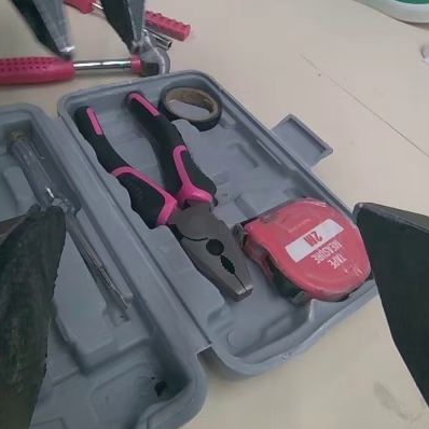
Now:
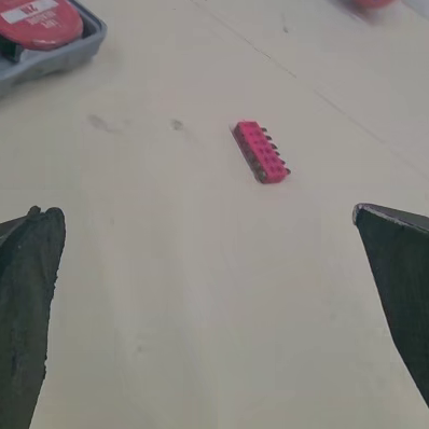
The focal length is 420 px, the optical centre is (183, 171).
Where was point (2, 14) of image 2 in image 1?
[287, 248]
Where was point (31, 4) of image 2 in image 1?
[315, 231]
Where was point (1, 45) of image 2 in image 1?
[283, 287]
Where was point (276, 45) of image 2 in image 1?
out of view
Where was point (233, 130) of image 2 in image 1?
out of view
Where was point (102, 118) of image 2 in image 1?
[391, 390]
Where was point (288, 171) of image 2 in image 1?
out of view
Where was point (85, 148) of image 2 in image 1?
out of view
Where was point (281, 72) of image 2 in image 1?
out of view
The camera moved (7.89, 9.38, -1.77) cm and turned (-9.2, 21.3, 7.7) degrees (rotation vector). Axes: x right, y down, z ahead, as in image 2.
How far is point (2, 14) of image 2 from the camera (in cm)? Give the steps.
Match in image 1: (287, 248)
Lens distortion: small
With the camera's turn undone = (287, 248) rotated by (9.2, -21.3, -7.7) degrees = (133, 175)
Shift in y = 175 − 14 = 161 px
Pixels from centre = 175 − 171 = 4 px
Depth = (focal length × move down − pixels from centre × move ahead) ÷ shift = (420 × 9.38 − 4 × (-1.77)) ÷ 161 = (3939.6 − (-7.08)) ÷ 161 = 3946.68 ÷ 161 = 24.5 cm
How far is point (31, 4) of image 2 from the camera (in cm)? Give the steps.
Match in image 1: (315, 231)
Lens distortion: small
With the camera's turn undone = (315, 231) rotated by (9.2, -21.3, -7.7) degrees = (156, 154)
Shift in y = 154 − 4 = 150 px
Pixels from centre = 154 − 171 = -17 px
Depth = (focal length × move down − pixels from centre × move ahead) ÷ shift = (420 × 9.38 − (-17) × (-1.77)) ÷ 150 = (3939.6 − 30.09) ÷ 150 = 3909.51 ÷ 150 = 26.1 cm
